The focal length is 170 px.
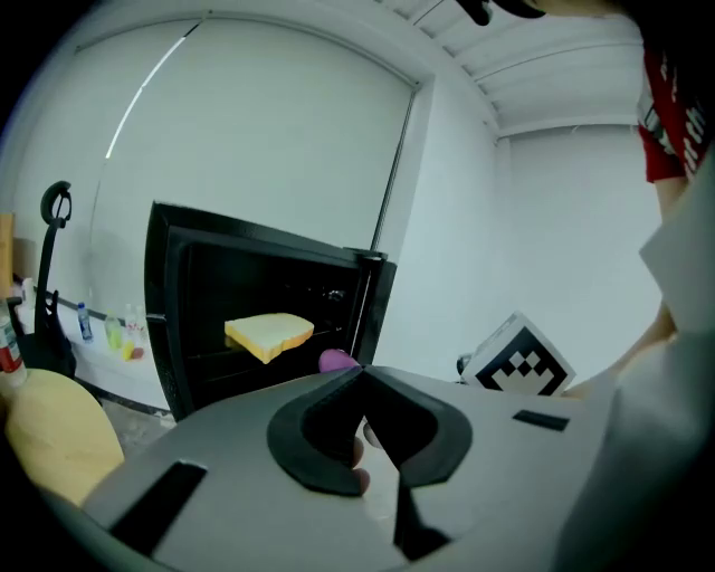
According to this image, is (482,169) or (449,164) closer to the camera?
(449,164)

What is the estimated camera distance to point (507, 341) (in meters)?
0.092

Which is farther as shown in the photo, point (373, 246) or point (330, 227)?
point (373, 246)

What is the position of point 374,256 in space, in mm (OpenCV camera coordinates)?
(33, -59, 355)

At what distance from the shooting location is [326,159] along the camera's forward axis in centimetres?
78.4

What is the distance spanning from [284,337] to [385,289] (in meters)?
0.227

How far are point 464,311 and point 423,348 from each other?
1.570 ft

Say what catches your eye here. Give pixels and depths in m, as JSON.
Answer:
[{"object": "bread slice", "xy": [268, 334], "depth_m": 0.231}]

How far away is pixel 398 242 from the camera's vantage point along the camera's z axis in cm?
88.6

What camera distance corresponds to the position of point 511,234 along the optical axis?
112.2 centimetres

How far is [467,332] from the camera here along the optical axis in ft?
4.326

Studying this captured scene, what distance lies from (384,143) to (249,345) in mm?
1253

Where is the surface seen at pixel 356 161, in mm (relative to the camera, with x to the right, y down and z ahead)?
(-15, -716, 859)

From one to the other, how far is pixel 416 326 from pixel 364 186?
91.8 cm

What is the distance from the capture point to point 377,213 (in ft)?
3.305

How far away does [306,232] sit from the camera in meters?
0.847

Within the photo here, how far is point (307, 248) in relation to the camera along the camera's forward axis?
241 millimetres

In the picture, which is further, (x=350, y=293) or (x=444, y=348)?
(x=444, y=348)
